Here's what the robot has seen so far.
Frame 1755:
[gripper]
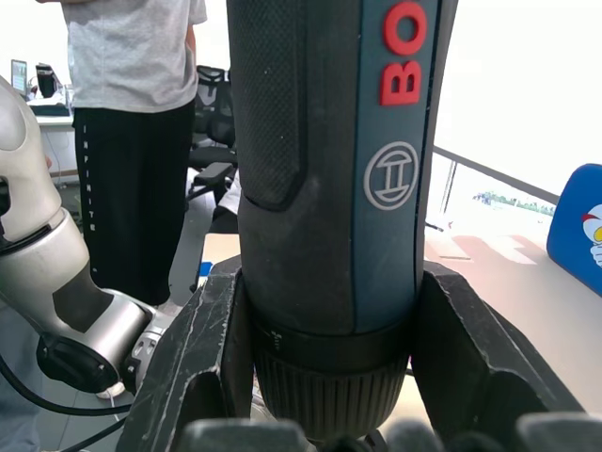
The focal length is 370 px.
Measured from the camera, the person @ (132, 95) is 91.8 centimetres away.
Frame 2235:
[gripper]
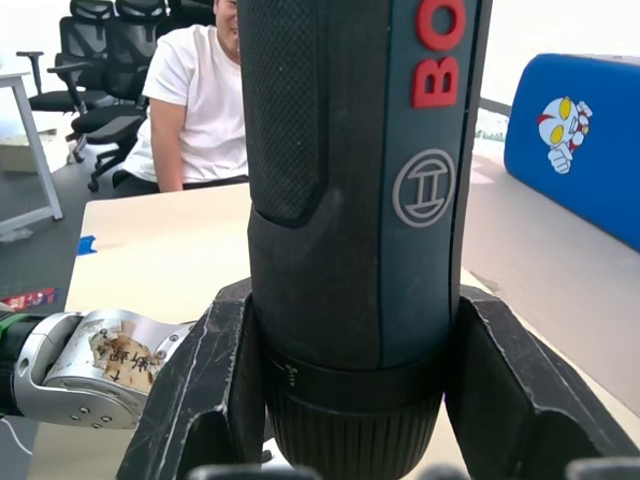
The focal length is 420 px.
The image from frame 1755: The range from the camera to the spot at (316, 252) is 6.2 centimetres.
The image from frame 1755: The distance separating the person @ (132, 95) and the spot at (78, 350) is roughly 81.0 centimetres.
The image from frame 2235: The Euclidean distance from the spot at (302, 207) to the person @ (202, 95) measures 115.5 centimetres.
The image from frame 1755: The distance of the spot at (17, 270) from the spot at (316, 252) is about 26.0 centimetres.
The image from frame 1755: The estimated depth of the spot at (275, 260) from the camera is 6.6 centimetres.
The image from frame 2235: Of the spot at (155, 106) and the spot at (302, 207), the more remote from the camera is the spot at (155, 106).
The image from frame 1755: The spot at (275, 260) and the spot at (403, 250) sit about 2.3 centimetres from each other.
